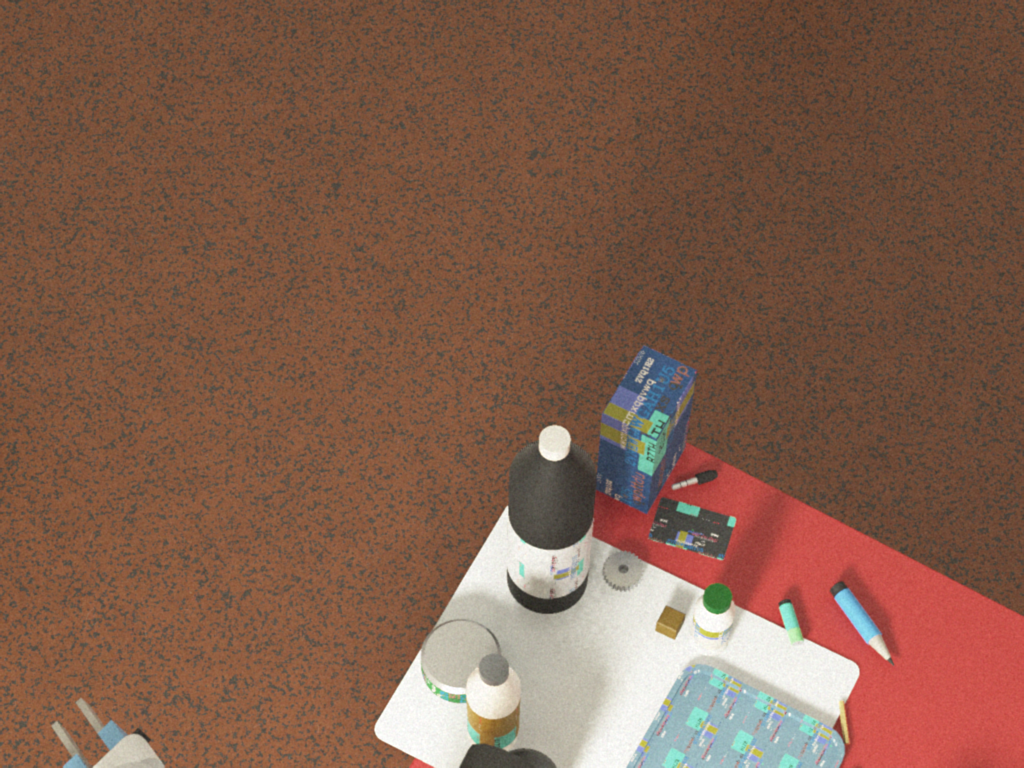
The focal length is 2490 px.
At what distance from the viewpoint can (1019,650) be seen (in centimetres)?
264.7

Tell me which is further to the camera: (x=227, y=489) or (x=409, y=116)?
(x=409, y=116)

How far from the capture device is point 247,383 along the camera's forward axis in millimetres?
3584

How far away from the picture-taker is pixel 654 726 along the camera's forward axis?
8.478ft

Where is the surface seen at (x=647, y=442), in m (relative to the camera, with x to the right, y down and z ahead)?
(0.141, 0.061, 2.589)

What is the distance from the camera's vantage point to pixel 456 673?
2.586m

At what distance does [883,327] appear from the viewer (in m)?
3.644

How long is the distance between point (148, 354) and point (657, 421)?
4.037ft

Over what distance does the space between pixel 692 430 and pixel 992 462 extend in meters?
0.428

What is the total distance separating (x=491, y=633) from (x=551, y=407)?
989 mm

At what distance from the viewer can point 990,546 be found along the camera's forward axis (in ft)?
11.378

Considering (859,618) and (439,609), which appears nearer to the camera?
(859,618)

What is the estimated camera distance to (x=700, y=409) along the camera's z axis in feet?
11.719

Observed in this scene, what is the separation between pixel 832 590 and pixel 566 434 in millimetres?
421

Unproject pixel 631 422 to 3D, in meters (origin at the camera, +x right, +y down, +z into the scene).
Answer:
(0.124, 0.040, 2.582)

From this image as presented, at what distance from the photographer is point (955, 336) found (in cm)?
363.8

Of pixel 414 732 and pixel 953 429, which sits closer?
pixel 414 732
